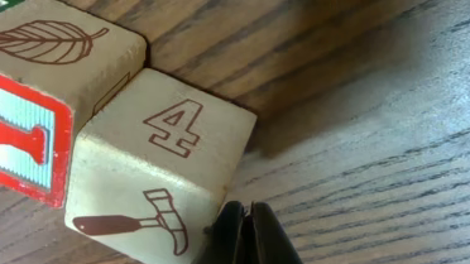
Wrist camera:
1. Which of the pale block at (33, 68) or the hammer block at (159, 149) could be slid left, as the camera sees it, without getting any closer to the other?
The pale block.
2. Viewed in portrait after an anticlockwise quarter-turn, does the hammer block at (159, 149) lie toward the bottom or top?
Bottom.
